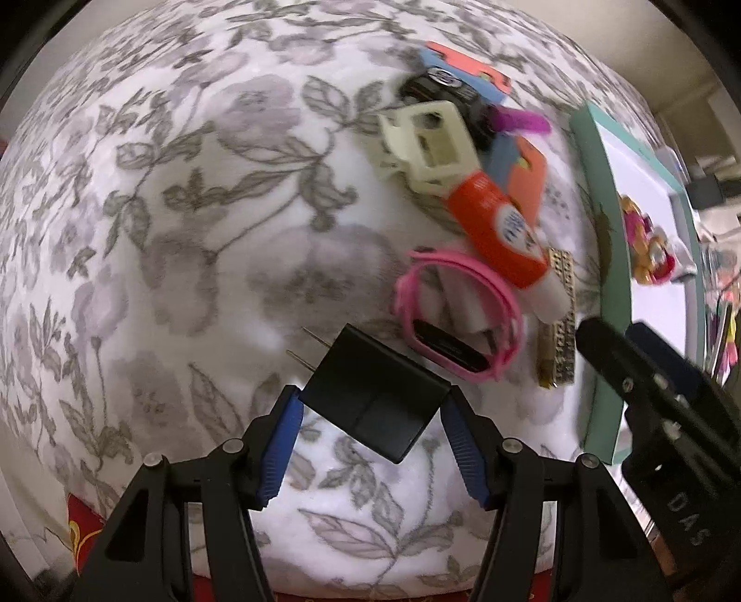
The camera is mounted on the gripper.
Suppose the image is cut in two down the middle and only the right piece is saved. Is the orange-and-white glue tube in the saved piece?
(A) yes
(B) no
A

To approach the orange-and-white glue tube from the side away from the black plug adapter, do I come in from the left or right, in the camera view?
(A) right
(B) left
A

